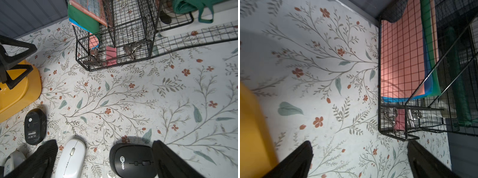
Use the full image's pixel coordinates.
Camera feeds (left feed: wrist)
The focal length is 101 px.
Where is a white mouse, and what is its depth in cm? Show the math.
Location: (71, 158)
Opposite edges: (59, 157), (83, 163)
Apparent size = √((83 - 59)² + (163 - 157)²) = 25 px
Physical size ≈ 6.1 cm
Distance from the camera = focal length · physical size / apparent size = 101 · 6.1 / 25 = 24.6 cm
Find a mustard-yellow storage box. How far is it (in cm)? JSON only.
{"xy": [4, 101], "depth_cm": 41.4}
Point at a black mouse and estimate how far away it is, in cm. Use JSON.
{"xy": [133, 159], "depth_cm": 20.3}
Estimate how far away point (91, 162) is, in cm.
25.2
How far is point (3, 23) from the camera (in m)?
0.48
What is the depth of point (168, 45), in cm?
27.1
